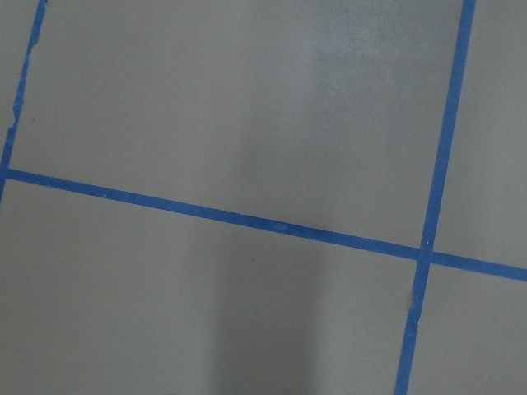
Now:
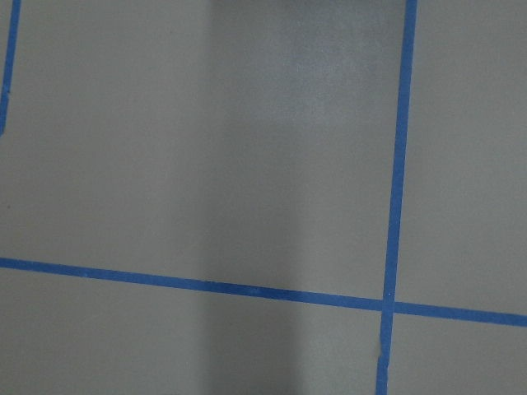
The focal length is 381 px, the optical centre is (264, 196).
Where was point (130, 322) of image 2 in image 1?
[146, 249]
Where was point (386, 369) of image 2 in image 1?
[417, 323]
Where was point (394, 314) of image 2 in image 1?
[431, 265]
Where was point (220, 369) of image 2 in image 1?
[236, 306]
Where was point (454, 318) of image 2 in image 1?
[497, 275]
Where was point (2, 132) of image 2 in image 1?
[35, 42]
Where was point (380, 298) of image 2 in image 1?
[418, 246]
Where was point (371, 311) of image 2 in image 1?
[406, 259]
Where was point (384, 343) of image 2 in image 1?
[416, 295]
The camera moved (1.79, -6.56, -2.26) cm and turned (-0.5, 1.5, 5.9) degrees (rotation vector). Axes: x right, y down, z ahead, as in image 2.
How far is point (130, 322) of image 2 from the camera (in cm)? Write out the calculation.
Match in image 1: (146, 249)
Lens distortion: small
Corrected for the turn = (146, 249) rotated by (0.5, -1.5, -5.9) degrees = (141, 258)
Shift in y = 258 - 322 = -64 px
Pixels from centre = 258 - 196 = 62 px
Depth = (focal length * move down - pixels from centre * move ahead) / shift = (381 * (-6.56) - 62 * (-2.26)) / (-64) = (-2499.36 - (-140.12)) / (-64) = -2359.24 / (-64) = 36.9 cm
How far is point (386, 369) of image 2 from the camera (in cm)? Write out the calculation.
Match in image 1: (417, 323)
Lens distortion: small
Corrected for the turn = (417, 323) rotated by (0.5, -1.5, -5.9) degrees = (417, 302)
Shift in y = 302 - 369 = -67 px
Pixels from centre = 302 - 196 = 106 px
Depth = (focal length * move down - pixels from centre * move ahead) / shift = (381 * (-6.56) - 106 * (-2.26)) / (-67) = (-2499.36 - (-239.56)) / (-67) = -2259.8 / (-67) = 33.7 cm
